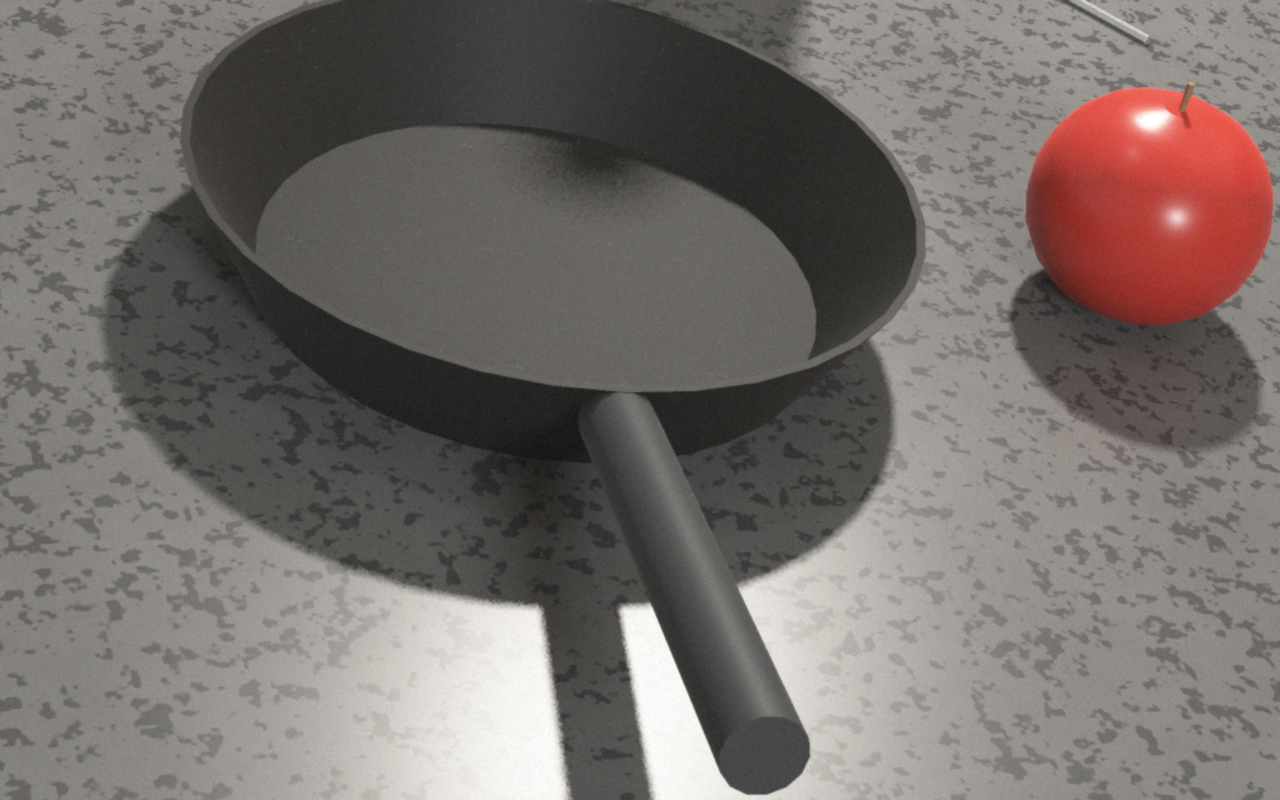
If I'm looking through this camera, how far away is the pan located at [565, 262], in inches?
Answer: Approximately 33.6 inches.
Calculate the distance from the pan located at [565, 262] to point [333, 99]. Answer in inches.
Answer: Looks like 4.1 inches.
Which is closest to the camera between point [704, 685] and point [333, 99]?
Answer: Point [704, 685] sits closer.
